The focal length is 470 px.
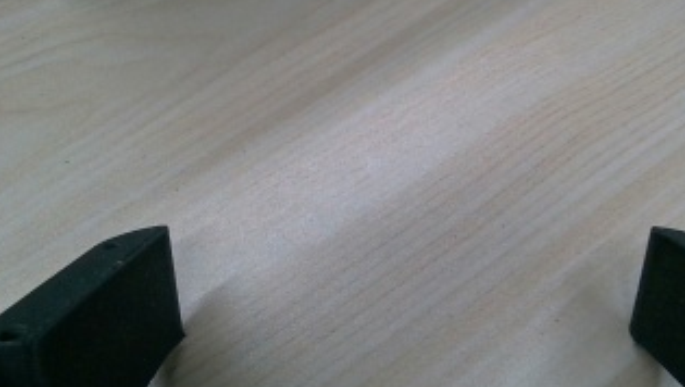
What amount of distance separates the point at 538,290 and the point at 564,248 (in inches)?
0.70

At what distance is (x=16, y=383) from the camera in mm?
61

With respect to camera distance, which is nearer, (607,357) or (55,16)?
(607,357)

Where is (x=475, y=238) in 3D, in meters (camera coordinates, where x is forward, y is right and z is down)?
(0.152, 0.043, 0.015)

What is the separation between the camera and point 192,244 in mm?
156

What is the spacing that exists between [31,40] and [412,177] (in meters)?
0.174

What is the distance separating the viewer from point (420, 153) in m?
0.171

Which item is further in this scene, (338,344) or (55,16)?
(55,16)

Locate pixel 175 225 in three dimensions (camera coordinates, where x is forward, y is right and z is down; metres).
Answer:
(0.160, -0.056, 0.011)

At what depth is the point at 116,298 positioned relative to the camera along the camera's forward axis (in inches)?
3.14

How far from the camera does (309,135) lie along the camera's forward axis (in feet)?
0.581

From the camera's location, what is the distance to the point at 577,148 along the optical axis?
169 mm

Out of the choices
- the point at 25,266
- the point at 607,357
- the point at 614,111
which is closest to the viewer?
the point at 607,357

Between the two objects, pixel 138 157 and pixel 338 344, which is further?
pixel 138 157

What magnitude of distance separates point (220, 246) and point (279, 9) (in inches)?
4.62

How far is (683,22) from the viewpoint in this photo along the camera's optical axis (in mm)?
207

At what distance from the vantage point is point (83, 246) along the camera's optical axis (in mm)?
157

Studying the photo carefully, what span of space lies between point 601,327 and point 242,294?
108 mm

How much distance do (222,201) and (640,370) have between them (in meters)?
0.139

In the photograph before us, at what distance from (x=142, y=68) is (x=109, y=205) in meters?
0.065

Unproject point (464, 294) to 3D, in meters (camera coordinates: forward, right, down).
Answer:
(0.142, 0.037, 0.031)

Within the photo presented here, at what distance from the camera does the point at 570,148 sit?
16.9 centimetres

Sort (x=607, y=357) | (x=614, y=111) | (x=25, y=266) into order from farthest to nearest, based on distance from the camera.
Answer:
(x=614, y=111) > (x=25, y=266) > (x=607, y=357)
